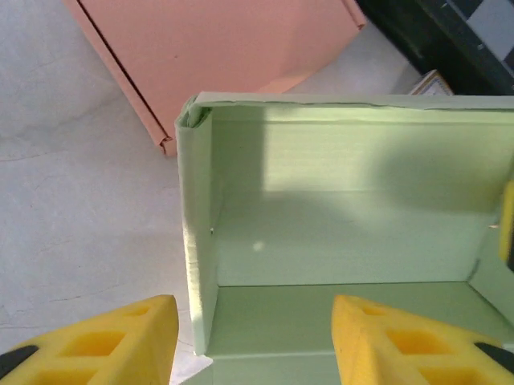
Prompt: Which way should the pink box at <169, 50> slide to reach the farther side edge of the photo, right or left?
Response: right

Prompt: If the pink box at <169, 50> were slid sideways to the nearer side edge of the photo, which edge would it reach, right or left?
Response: left

